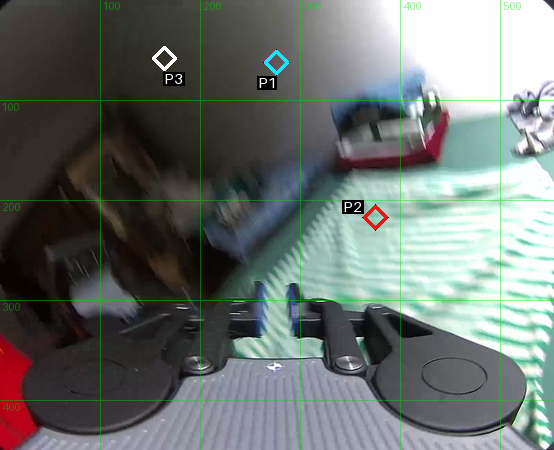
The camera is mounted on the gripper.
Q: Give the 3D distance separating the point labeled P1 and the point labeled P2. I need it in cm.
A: About 64 cm
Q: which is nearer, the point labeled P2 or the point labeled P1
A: The point labeled P2
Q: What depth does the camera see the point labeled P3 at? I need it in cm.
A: About 104 cm
